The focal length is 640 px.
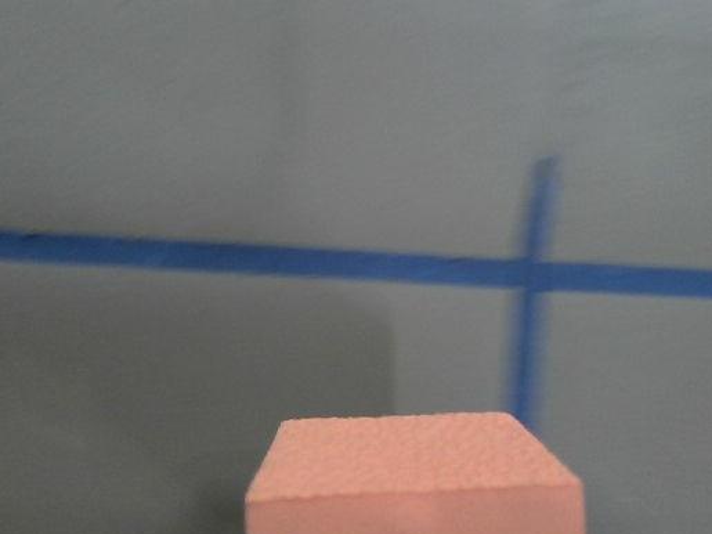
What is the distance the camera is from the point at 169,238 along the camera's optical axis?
0.212 m

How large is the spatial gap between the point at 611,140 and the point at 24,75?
0.198 metres

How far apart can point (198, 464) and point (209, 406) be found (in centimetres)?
1.9

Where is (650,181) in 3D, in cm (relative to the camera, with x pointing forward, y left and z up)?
(22.0, -10.2, 2.9)

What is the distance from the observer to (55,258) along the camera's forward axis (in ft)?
0.688

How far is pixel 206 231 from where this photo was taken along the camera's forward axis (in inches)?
8.35

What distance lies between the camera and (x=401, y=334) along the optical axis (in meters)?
0.214

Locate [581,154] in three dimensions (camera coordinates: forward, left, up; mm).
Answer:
(219, -77, 39)

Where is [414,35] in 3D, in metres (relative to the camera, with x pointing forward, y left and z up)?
(0.217, -0.020, 0.079)

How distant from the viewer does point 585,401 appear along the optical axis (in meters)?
0.217

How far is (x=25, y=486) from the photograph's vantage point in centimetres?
20.7

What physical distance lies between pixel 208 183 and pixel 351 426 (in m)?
0.095

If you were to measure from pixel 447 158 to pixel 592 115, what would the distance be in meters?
0.053

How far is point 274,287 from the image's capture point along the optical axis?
0.213 metres

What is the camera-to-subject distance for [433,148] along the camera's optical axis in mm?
216

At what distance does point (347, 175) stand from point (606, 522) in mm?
145

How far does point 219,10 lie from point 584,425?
18.5 cm

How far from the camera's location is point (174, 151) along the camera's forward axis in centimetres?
21.2
